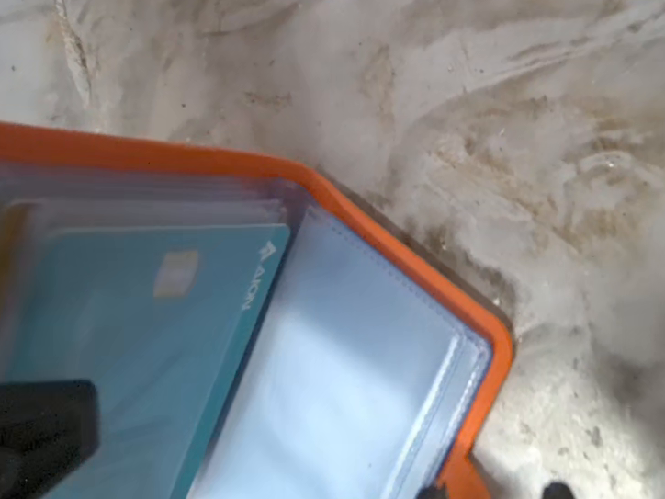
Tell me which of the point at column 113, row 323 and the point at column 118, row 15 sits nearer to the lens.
point at column 113, row 323

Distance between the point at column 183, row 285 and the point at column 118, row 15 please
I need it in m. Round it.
0.12

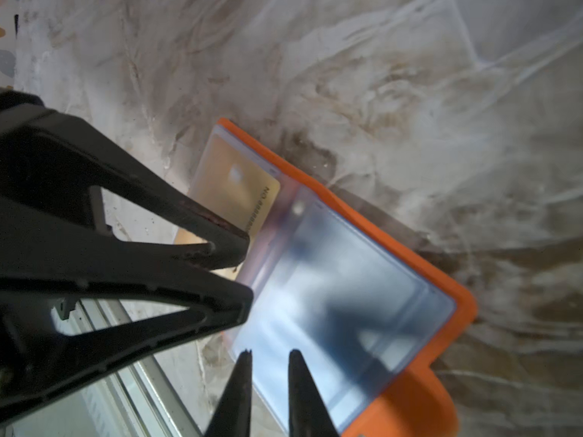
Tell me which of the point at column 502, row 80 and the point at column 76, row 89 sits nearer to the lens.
point at column 502, row 80

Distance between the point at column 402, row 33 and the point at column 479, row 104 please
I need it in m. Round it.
0.04

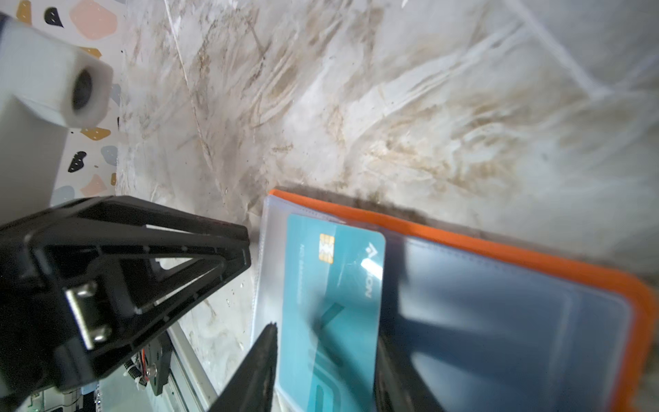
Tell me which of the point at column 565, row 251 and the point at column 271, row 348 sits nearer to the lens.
point at column 565, row 251

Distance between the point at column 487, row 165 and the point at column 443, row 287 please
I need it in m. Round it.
0.04

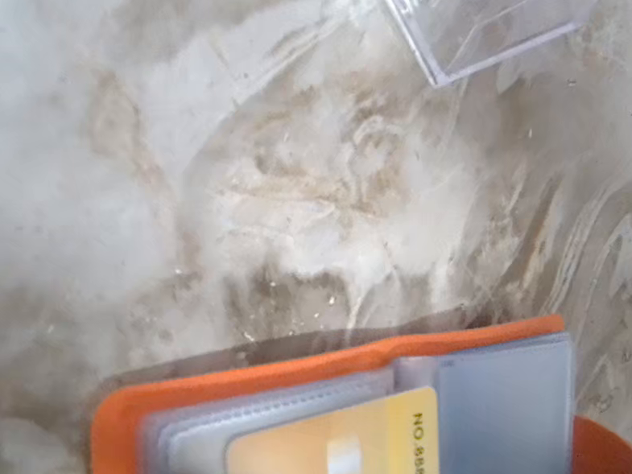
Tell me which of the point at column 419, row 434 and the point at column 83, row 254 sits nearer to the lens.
point at column 83, row 254

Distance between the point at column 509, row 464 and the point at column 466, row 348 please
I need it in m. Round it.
0.03

